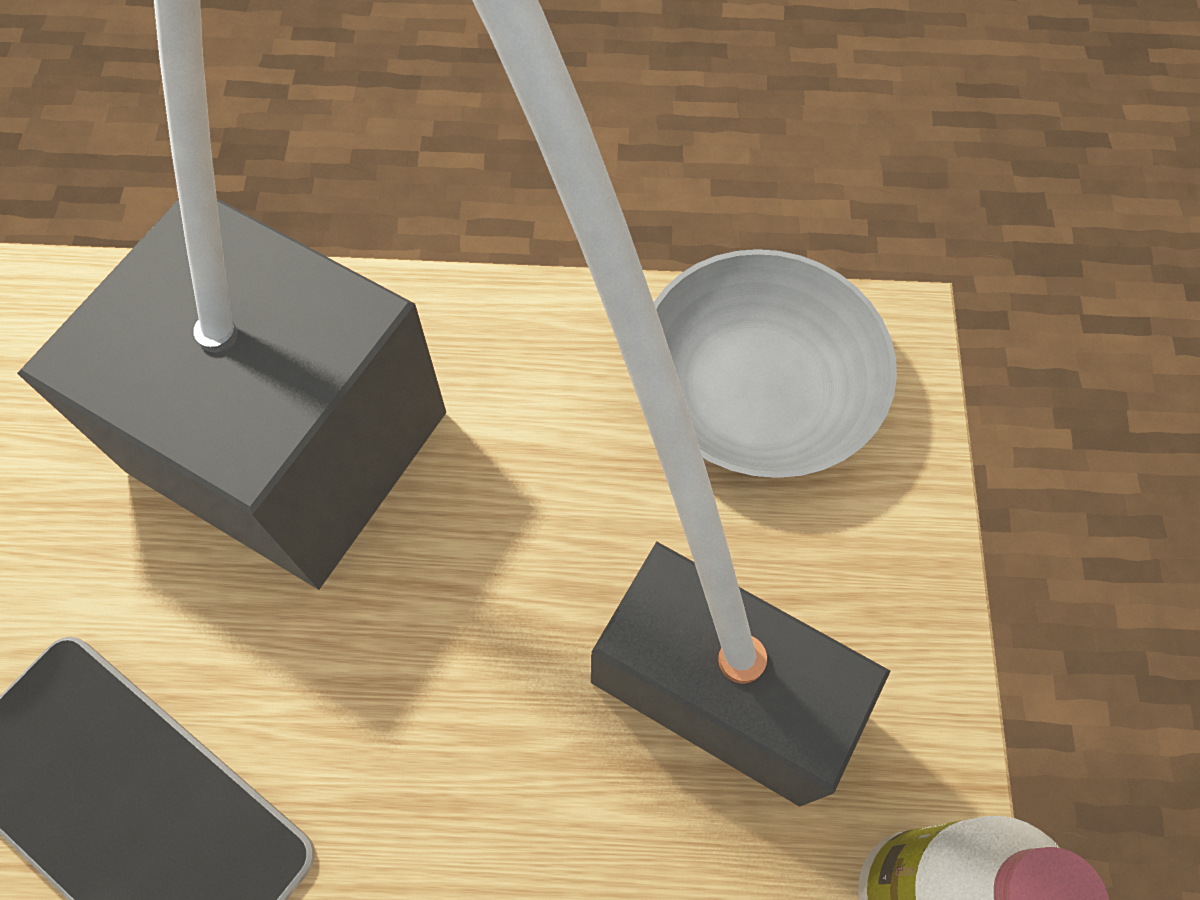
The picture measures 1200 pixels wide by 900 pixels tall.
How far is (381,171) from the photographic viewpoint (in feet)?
4.814

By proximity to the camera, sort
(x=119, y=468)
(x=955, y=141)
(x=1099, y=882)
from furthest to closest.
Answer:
1. (x=955, y=141)
2. (x=119, y=468)
3. (x=1099, y=882)

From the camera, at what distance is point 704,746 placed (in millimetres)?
439

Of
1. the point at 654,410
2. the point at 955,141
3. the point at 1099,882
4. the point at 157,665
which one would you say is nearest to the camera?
the point at 654,410

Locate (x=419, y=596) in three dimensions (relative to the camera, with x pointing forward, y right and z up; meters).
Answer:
(0.476, -0.085, -0.069)

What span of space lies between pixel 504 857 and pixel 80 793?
0.183 meters

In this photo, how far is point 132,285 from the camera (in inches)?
16.39

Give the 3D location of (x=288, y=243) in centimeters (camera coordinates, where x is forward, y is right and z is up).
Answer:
(42.6, -13.1, 8.7)

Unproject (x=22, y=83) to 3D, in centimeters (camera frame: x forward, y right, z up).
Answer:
(152.4, -87.2, 55.3)

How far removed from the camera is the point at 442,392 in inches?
20.43

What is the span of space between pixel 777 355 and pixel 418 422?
0.616ft

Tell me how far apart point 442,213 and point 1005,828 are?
49.07 inches

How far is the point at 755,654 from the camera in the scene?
0.389 metres

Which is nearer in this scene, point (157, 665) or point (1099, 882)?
point (1099, 882)

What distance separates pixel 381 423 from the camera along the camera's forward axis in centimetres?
44.5

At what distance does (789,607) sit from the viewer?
0.476 metres

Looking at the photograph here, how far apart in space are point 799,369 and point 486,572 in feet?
0.627

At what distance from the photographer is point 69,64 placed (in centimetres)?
154.0

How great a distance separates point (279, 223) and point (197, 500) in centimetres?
108.9

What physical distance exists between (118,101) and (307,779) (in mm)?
1393

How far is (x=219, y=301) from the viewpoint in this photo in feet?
1.267

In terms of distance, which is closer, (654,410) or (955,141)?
(654,410)

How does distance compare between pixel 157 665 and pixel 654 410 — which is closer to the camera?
pixel 654 410
